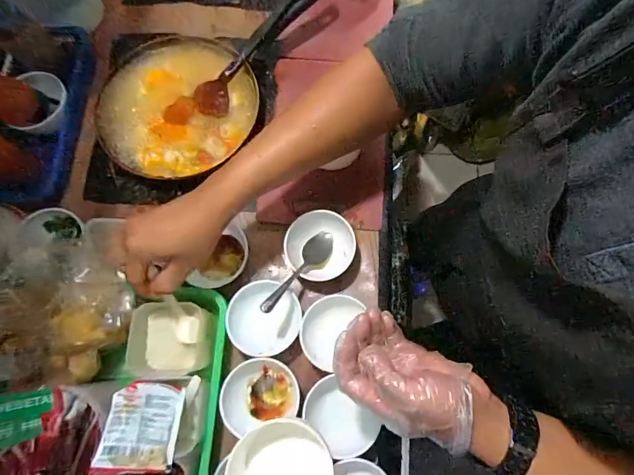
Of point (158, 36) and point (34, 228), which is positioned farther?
point (158, 36)

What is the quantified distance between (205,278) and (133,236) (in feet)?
0.512

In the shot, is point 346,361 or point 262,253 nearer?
point 346,361

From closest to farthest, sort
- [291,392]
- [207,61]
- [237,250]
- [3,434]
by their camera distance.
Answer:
[3,434], [291,392], [237,250], [207,61]

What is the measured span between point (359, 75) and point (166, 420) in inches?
16.95

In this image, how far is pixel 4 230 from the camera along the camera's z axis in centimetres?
55.3

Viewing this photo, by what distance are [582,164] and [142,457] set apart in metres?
0.475

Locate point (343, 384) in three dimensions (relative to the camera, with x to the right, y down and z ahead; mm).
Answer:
(26, 137, 356)

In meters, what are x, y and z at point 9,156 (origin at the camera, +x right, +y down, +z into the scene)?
(-0.430, -0.114, 0.589)

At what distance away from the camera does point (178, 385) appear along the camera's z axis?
474 millimetres

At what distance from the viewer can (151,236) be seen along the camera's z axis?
40.2 cm

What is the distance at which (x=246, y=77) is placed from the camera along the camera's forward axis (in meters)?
0.577

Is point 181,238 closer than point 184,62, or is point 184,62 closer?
point 181,238

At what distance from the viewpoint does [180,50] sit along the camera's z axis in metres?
0.627

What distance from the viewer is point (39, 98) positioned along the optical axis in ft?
2.038

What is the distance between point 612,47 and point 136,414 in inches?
20.16

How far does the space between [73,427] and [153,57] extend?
0.518m

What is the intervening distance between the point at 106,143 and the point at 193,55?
19.0 centimetres

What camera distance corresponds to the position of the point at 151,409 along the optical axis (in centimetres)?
44.2

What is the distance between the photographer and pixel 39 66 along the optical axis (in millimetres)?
614

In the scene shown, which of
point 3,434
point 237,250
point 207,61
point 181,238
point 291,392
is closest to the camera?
point 3,434

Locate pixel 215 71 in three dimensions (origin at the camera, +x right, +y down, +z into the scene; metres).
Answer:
(-0.157, -0.261, 0.623)

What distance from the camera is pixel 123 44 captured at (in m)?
0.667
